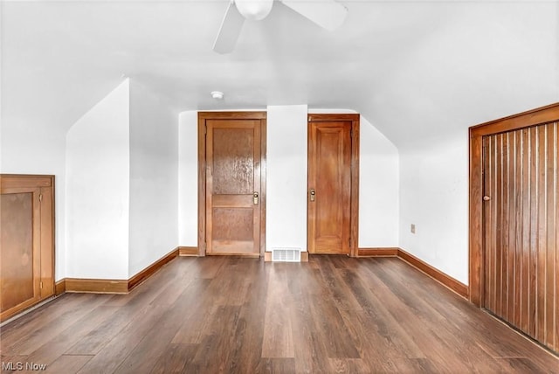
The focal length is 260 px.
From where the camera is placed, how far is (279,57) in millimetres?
2266

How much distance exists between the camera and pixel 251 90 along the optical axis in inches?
120

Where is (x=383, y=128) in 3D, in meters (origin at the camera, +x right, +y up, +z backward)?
(1.45, 0.82, -3.62)

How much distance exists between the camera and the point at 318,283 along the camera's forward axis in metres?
2.82

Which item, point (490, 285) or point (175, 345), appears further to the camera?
point (490, 285)

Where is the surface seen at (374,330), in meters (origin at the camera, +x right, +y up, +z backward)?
(0.71, -1.07, -1.94)

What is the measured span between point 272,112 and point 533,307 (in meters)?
3.24

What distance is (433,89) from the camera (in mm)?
2312

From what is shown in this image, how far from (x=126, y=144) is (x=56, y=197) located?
0.82 metres

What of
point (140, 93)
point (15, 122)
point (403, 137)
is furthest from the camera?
point (403, 137)

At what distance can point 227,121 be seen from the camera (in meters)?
3.87

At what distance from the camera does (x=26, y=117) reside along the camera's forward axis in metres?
2.11

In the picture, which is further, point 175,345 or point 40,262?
point 40,262

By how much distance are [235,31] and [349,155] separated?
8.62ft

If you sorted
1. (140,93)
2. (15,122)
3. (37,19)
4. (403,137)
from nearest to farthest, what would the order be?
(37,19) → (15,122) → (140,93) → (403,137)

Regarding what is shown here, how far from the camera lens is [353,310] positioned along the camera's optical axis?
2236 mm

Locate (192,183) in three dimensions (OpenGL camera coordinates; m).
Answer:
(-1.30, 0.06, -3.89)

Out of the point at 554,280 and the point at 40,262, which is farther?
the point at 40,262

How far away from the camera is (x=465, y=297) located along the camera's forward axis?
2488mm

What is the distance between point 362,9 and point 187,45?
1.33 metres

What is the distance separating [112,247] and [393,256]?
3.57 m

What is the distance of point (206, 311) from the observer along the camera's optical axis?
2217 millimetres

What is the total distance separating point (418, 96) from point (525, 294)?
6.03 feet
